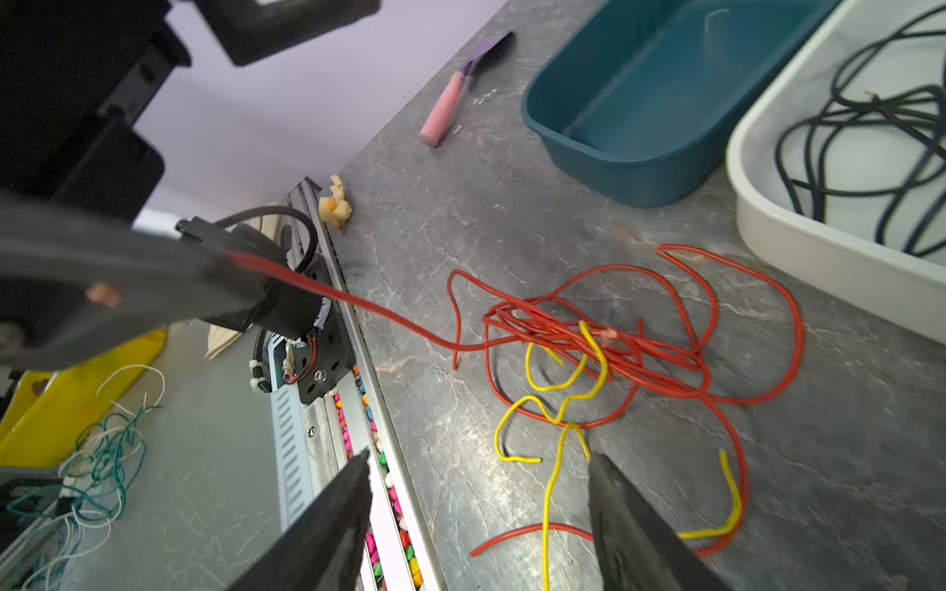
What's the distance between the gripper's fingertips and the dark teal plastic tub at [635, 103]? Reply in plain English.
Roughly 336 millimeters.
What three-part shift, in the hand's frame, reaches the white plastic tub at [793, 243]? Reply in plain English.
Roughly 161 millimeters right, 30 millimeters up and 94 millimeters forward.
